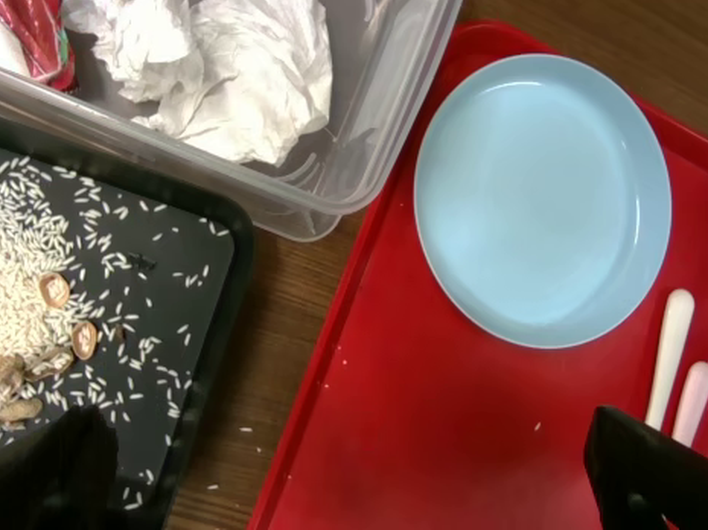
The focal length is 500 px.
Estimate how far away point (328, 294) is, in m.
0.296
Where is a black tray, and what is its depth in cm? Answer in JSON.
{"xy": [191, 288], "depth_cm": 27.4}
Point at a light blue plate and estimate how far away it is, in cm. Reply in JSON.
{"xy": [544, 198], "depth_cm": 32.7}
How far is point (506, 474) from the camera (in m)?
0.319
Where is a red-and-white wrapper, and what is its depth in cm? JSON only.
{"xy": [23, 20], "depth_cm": 24.5}
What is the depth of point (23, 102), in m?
0.244
